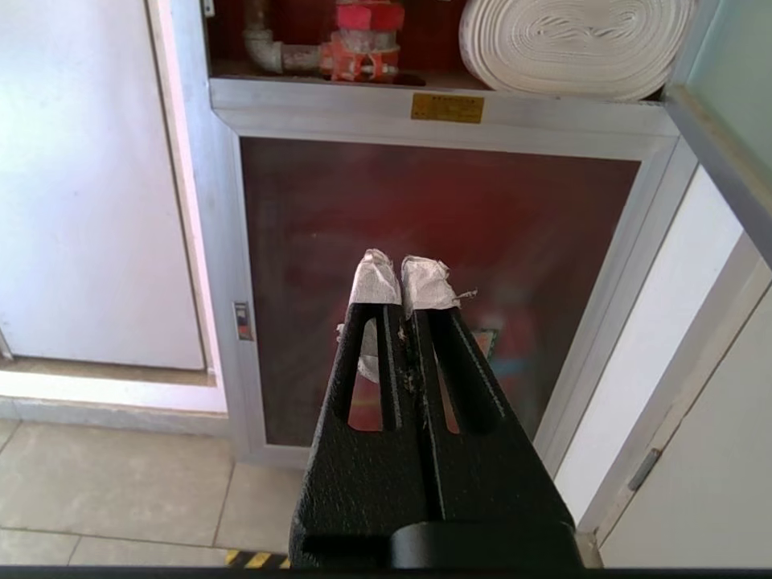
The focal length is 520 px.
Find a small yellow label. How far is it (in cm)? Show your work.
Position in the image: (436, 107)
Edges: (412, 105), (483, 110)
Span in the image = √((483 − 412)² + (110 − 105)²) = 71 px
Physical span ≈ 9.1 cm
Depth = focal length × physical span / span in the image = 520 × 9.1 / 71 = 66.6 cm
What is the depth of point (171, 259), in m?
1.12
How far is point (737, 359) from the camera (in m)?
0.66
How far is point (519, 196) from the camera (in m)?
0.74
